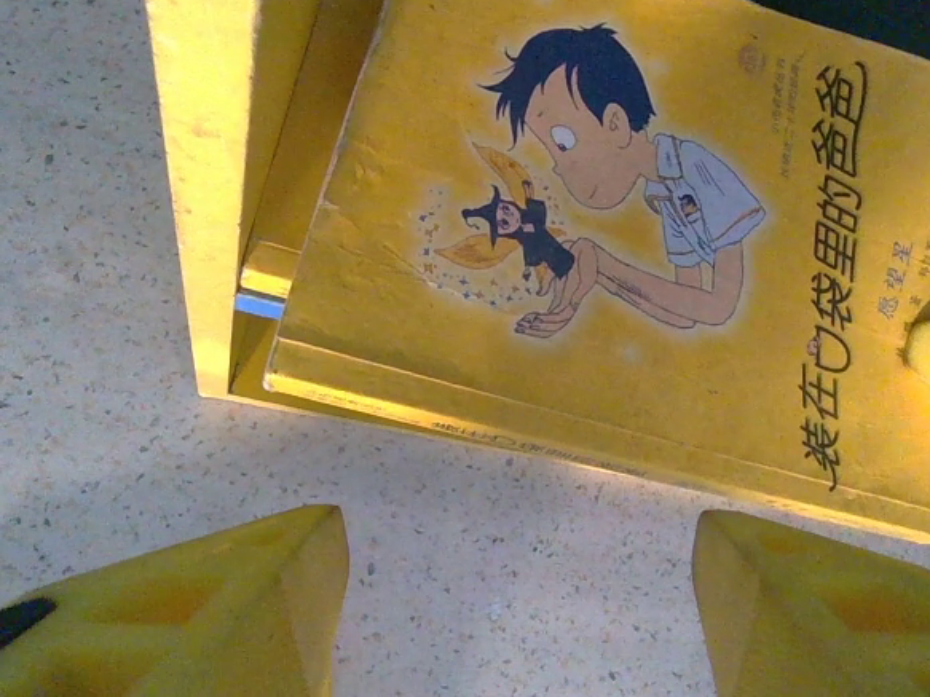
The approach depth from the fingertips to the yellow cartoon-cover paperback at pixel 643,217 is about 4 inches.
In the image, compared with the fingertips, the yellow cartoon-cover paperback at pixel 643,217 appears higher.
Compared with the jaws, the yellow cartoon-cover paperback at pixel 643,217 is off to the right.
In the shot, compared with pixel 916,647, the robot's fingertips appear higher.
